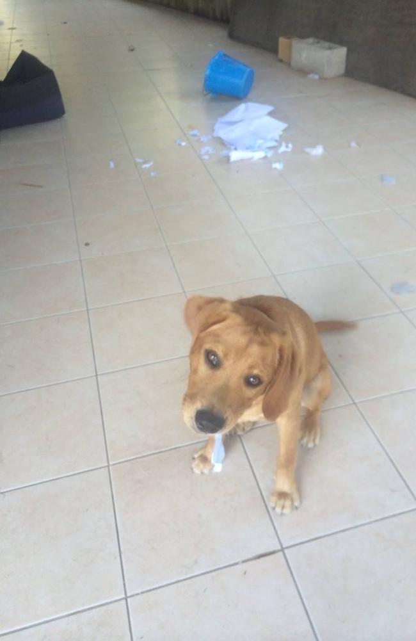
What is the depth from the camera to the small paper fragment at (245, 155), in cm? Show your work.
Edge pixels: (228, 156), (267, 153)
Physical size across the line of sight ≈ 28.1 cm
Size in pixels = √((267 - 228)² + (156 - 153)²) = 39 px
Focal length ≈ 490 px
Distance = focal length × physical size / size in pixels = 490 × 28.1 / 39 = 353.1 cm
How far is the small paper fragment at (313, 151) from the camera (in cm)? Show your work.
Edge pixels: (305, 152), (324, 147)
Physical size across the line of sight ≈ 13.8 cm
Size in pixels = √((324 - 305)² + (152 - 147)²) = 20 px
Distance = focal length × physical size / size in pixels = 490 × 13.8 / 20 = 338.1 cm
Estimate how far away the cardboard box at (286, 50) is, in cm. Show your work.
Edge pixels: (286, 37), (283, 63)
Physical size across the line of sight ≈ 27.8 cm
Size in pixels = √((286 - 283)² + (63 - 37)²) = 26 px
Distance = focal length × physical size / size in pixels = 490 × 27.8 / 26 = 523.9 cm
